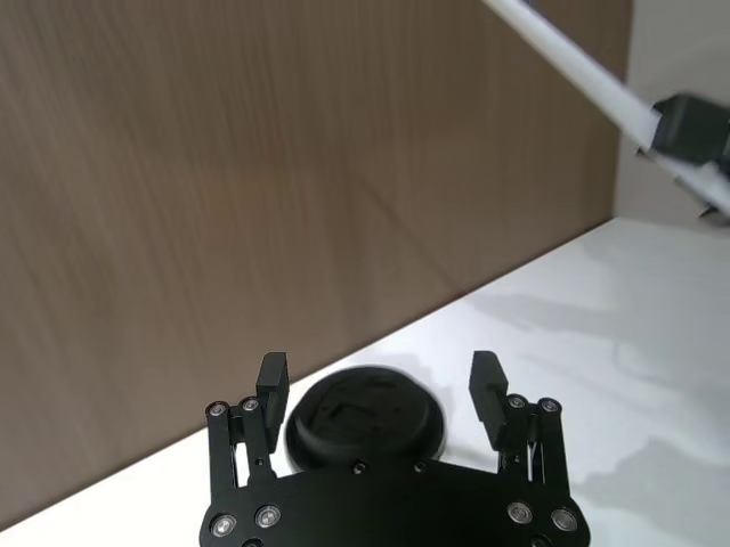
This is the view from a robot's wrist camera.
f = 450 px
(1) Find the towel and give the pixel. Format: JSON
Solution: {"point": null}
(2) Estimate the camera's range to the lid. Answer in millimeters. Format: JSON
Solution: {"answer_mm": 237}
